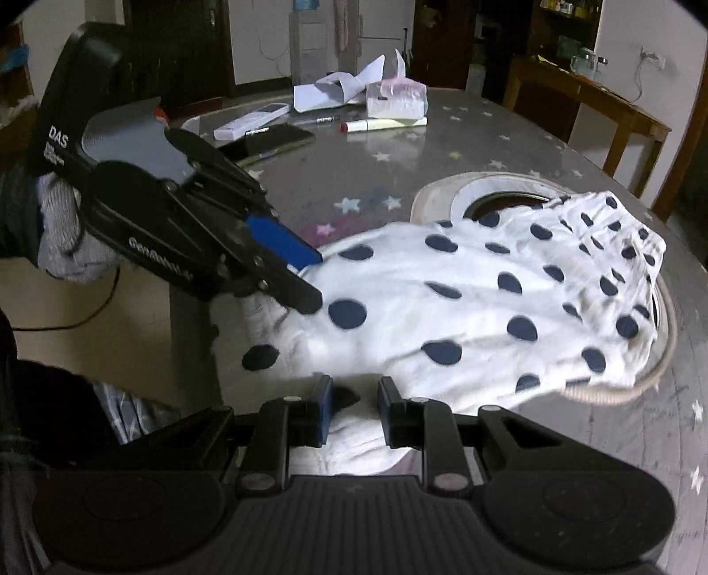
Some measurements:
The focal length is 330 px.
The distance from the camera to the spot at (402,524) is 4.5 centimetres.
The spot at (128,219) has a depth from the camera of 11.2 centimetres.
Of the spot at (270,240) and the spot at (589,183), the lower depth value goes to the spot at (270,240).
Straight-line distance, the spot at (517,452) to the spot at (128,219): 15.8 centimetres.
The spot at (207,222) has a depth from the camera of 15.0 centimetres.
